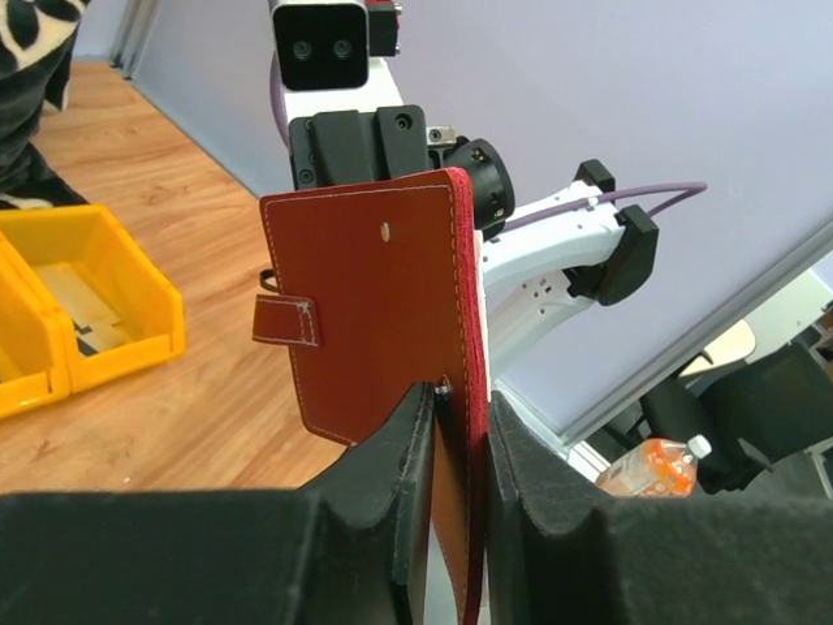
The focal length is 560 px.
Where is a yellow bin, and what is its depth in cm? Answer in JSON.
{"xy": [72, 241], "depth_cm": 59.0}
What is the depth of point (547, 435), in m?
0.983
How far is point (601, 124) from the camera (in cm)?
78.7
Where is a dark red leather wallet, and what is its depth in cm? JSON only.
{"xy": [374, 311], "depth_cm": 15.2}
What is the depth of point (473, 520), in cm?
11.7
